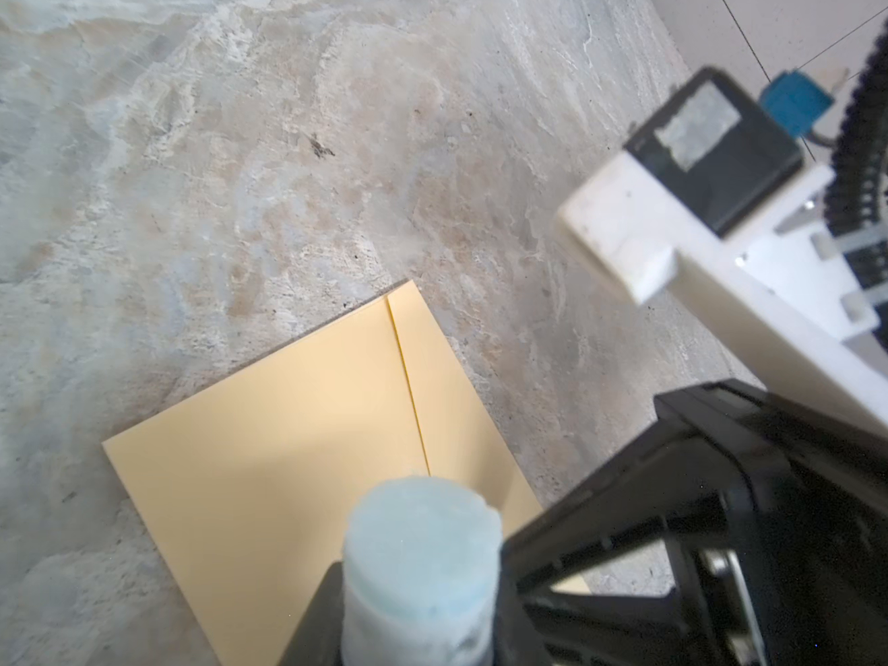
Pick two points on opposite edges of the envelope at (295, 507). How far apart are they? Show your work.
Actual span ≈ 10.8 cm
Opposite edges: (173, 575), (482, 404)
Apparent span = √((482 - 173)² + (575 - 404)²) = 353 px
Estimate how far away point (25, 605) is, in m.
0.092
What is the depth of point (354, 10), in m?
0.218
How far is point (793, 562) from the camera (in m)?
0.100
